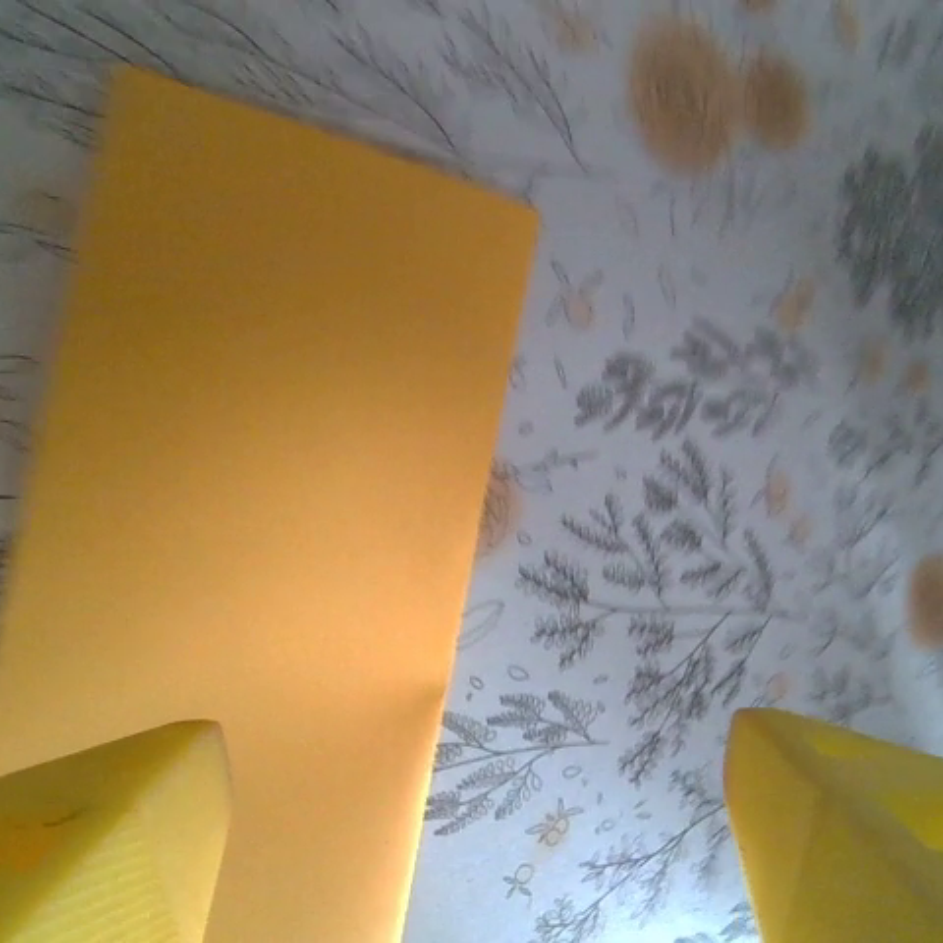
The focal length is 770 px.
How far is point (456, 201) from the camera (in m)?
0.190
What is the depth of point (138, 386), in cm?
15.8
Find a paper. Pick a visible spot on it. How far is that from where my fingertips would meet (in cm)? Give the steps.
Where the fingertips would meet: pixel (477, 752), depth ≈ 9.4 cm
Paper: pixel (262, 492), depth ≈ 17.0 cm
Forward = object depth − fingertip depth = 17.0 − 9.4 = 7.6 cm
Right of the fingertips ≈ -4.6 cm
Down from the fingertips ≈ -3.0 cm
Total distance = √(forward² + right² + down²) = √(7.6² + (-4.6)² + (-3.0)²) = 9.4 cm
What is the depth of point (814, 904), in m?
0.071
